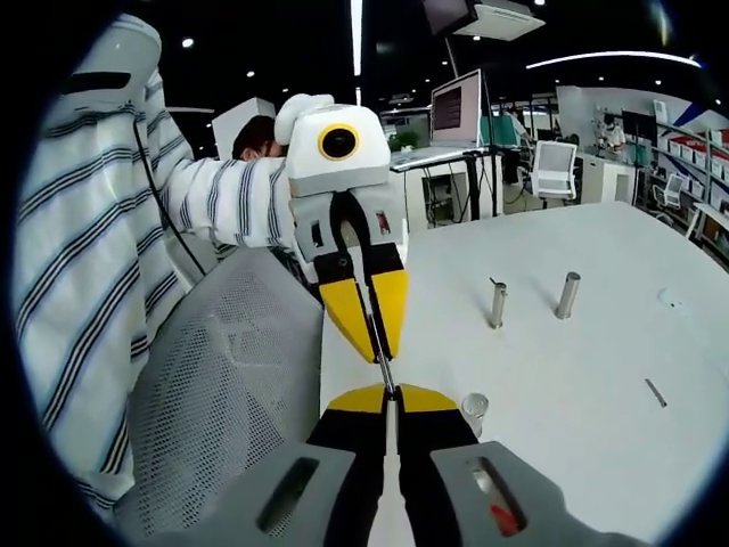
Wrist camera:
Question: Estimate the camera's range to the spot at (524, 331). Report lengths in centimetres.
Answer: Approximately 26.1 centimetres.

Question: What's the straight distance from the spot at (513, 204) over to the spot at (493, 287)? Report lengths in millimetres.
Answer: approx 2668 millimetres

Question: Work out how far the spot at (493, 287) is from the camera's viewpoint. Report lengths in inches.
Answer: About 13.6 inches from the camera.

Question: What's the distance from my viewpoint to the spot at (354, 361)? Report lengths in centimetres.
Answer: I'd say 28.0 centimetres.

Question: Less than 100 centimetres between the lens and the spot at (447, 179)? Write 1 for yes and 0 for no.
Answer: 0

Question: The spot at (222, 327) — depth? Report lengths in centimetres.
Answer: Roughly 22.1 centimetres.

